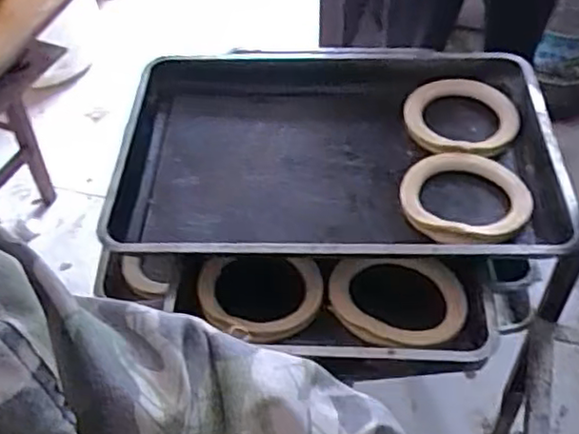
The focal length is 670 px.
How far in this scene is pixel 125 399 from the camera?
0.279m

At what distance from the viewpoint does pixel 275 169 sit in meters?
1.007

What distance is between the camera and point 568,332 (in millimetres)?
1014

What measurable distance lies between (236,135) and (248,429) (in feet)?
2.628

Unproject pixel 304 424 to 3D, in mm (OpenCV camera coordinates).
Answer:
(7, 102, 326)

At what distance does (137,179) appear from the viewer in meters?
0.984

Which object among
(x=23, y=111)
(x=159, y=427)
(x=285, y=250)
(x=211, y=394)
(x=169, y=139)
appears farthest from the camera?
(x=23, y=111)

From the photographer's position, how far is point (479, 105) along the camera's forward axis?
1083 millimetres

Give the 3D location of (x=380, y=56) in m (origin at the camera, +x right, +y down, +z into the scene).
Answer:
(0.164, -0.290, 1.202)

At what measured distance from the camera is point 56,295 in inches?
11.04

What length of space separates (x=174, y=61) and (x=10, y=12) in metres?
0.859

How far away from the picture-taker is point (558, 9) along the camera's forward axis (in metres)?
2.292

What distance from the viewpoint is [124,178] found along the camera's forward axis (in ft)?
3.190

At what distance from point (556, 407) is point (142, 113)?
1064 mm

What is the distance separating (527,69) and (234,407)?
90.3 centimetres

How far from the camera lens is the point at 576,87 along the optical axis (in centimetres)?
221.6

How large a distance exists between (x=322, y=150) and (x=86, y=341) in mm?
789

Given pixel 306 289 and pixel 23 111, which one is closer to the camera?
pixel 306 289

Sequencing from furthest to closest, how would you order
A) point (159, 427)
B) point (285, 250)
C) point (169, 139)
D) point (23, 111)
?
point (23, 111) > point (169, 139) > point (285, 250) > point (159, 427)

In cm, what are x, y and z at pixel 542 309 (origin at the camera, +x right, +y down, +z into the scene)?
(38.8, 14.3, 102.3)

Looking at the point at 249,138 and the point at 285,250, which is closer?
the point at 285,250

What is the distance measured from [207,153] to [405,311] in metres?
0.395

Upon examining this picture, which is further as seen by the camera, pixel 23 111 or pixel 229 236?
pixel 23 111
